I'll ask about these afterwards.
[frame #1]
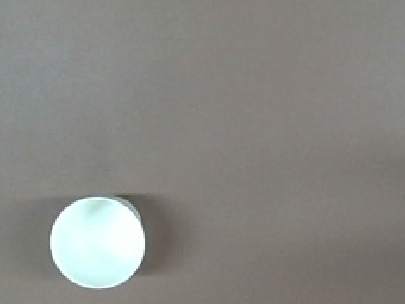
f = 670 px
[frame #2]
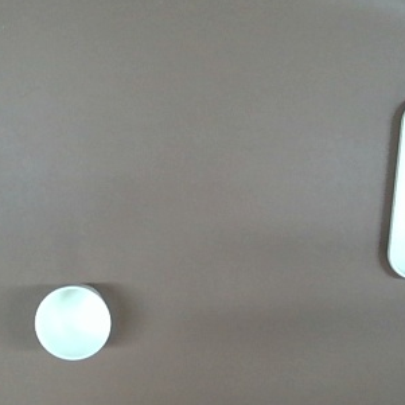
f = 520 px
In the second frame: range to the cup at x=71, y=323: 21.2 inches
